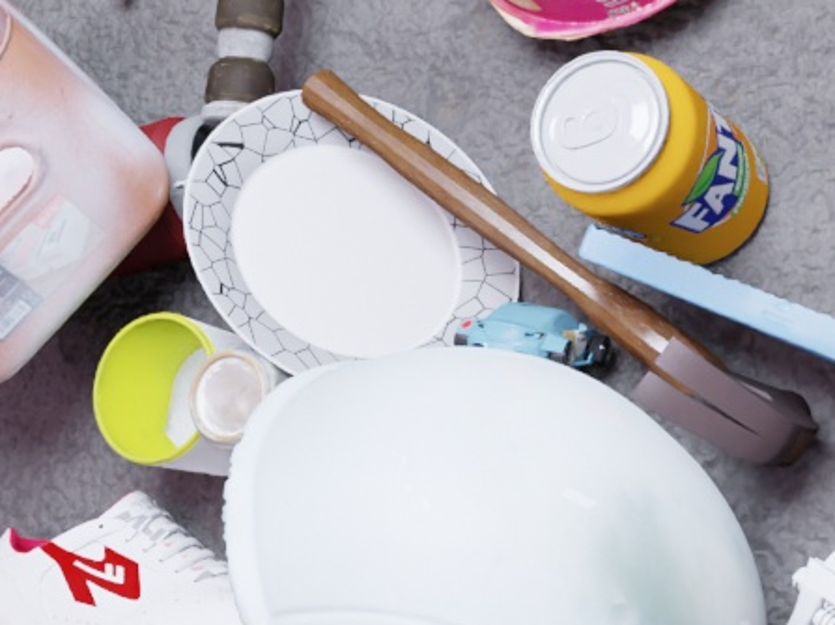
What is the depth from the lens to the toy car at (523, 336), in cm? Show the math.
Edges: (462, 325), (613, 356)
Actual span parallel to the image plane ≈ 7.8 cm
Apparent span = √((613 − 462)² + (356 − 325)²) = 154 px
Focal length ≈ 1710 px
Depth = focal length × actual span / apparent span = 1710 × 7.8 / 154 = 86.6 cm
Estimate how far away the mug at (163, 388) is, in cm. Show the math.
Edges: (175, 312), (150, 467)
Actual span parallel to the image plane ≈ 8.9 cm
Apparent span = √((175 − 150)² + (467 − 312)²) = 157 px
Depth = focal length × actual span / apparent span = 1710 × 8.9 / 157 = 96.9 cm
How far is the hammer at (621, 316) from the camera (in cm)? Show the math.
Edges: (301, 98), (807, 450)
Actual span parallel to the image plane ≈ 31.0 cm
Apparent span = √((807 − 301)² + (450 − 98)²) = 616 px
Depth = focal length × actual span / apparent span = 1710 × 31.0 / 616 = 86.1 cm
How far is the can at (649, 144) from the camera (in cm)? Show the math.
Edges: (551, 75), (744, 243)
Actual span parallel to the image plane ≈ 12.6 cm
Apparent span = √((744 − 551)² + (243 − 75)²) = 256 px
Depth = focal length × actual span / apparent span = 1710 × 12.6 / 256 = 84.2 cm
